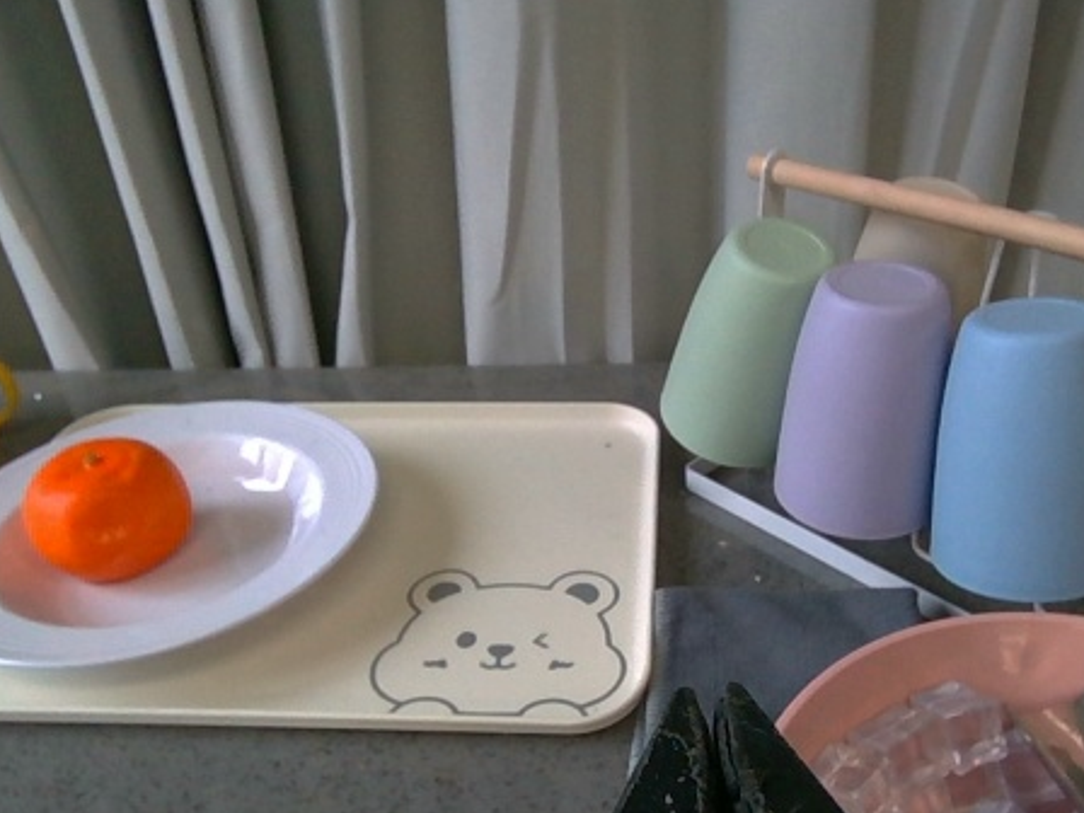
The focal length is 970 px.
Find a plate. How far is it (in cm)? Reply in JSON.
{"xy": [279, 475], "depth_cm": 54.3}
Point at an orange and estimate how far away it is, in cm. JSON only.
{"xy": [107, 504], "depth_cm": 46.2}
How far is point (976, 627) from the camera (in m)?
0.311
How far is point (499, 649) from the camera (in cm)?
44.5
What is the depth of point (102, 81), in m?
0.573
